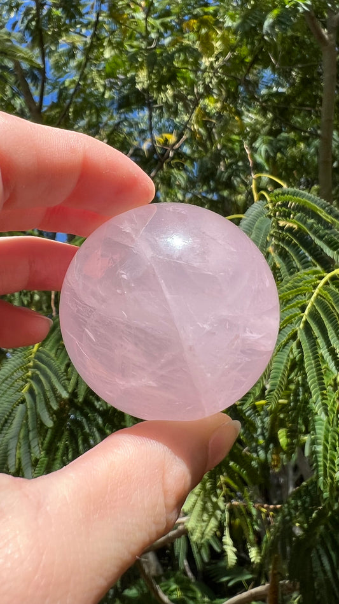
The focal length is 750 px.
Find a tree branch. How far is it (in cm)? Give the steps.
Location: (82, 69)
Opposite edges: (59, 125), (100, 1)
Size in the image = sqrt((100 - 59)**2 + (125 - 1)**2) = 131 px
Real size ~ 35.7 cm
Distance from the camera = focal length * real size / size in the image = 750 * 35.7 / 131 = 204.4 cm
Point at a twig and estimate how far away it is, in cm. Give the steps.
Location: (27, 93)
Opposite edges: (14, 60), (39, 123)
Size in the image = sqrt((39 - 14)**2 + (123 - 60)**2) = 68 px
Real size ~ 18.6 cm
Distance from the camera = focal length * real size / size in the image = 750 * 18.6 / 68 = 205.1 cm
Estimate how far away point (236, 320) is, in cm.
94.1
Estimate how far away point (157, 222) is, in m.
0.981
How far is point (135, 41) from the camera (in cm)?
213.1
